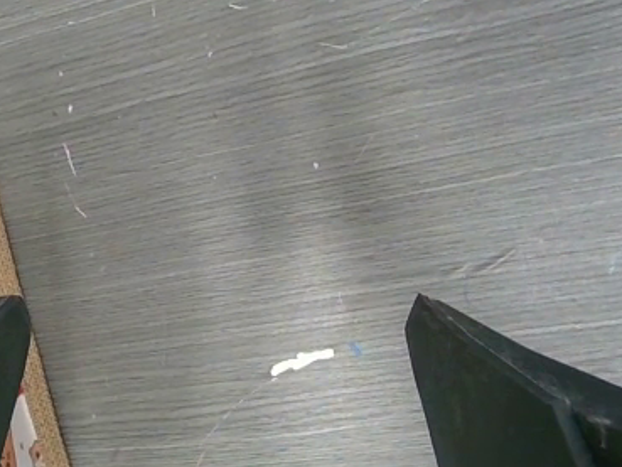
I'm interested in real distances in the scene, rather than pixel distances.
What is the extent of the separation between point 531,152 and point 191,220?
15.4cm

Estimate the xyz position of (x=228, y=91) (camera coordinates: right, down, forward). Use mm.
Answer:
(-39, -66, 305)

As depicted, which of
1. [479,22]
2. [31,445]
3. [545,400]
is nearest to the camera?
[545,400]

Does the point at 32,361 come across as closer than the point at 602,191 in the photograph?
No

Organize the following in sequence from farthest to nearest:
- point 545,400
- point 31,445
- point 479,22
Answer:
point 31,445 → point 479,22 → point 545,400

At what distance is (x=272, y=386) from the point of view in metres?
0.318

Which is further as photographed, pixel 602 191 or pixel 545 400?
pixel 602 191

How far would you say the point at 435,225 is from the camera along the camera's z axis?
0.300 metres

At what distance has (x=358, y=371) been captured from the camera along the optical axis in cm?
31.1

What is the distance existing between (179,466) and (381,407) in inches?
4.19

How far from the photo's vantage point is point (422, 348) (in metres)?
0.144

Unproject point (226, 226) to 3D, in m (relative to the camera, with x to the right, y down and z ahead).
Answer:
(-0.040, -0.003, 0.312)

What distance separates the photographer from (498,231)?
0.975 ft

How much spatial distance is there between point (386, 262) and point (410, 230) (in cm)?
1.8

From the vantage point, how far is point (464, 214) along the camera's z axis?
0.978 feet

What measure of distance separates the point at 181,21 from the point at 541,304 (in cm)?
20.5

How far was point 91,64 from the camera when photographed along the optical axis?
1.021 ft

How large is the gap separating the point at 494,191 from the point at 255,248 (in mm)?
108

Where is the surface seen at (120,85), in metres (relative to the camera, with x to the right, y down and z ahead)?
(-0.092, -0.072, 0.310)

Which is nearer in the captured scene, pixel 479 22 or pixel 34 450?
pixel 479 22

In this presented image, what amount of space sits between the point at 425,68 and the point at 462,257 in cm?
8.3

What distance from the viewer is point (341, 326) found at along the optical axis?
0.310 meters

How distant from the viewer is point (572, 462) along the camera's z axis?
0.083 metres
